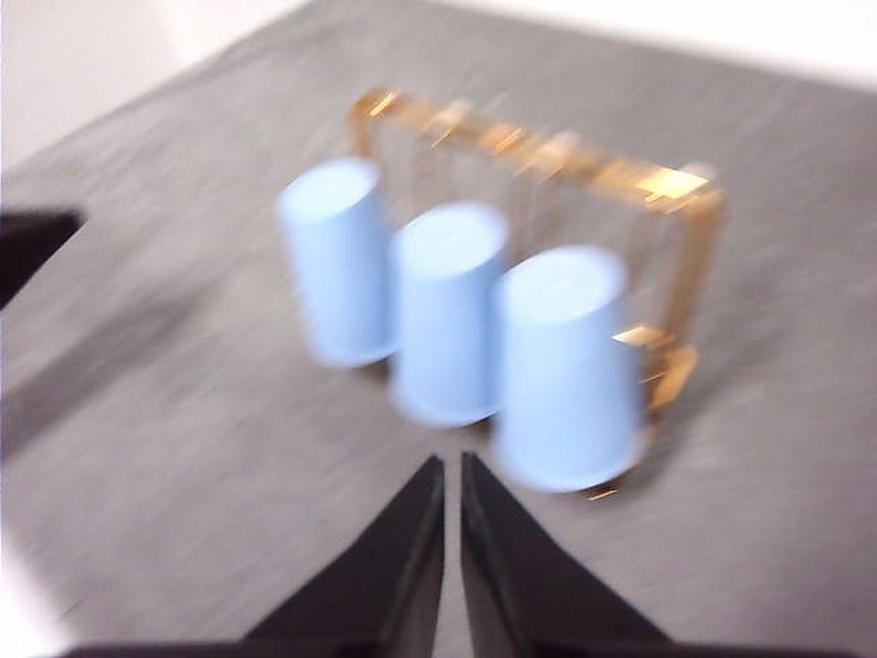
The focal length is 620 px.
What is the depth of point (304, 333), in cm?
49.7
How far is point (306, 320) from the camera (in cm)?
50.7
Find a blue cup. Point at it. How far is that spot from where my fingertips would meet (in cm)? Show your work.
Where the fingertips would meet: at (454, 475), depth ≈ 12.3 cm
Blue cup: at (448, 254), depth ≈ 31.8 cm
Forward = object depth - fingertip depth = 31.8 - 12.3 = 19.5 cm
Right of the fingertips ≈ -0.1 cm
Down from the fingertips ≈ -6.7 cm
Total distance = √(forward² + right² + down²) = √(19.5² + (-0.1)² + (-6.7)²) = 20.6 cm
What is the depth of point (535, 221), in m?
0.554
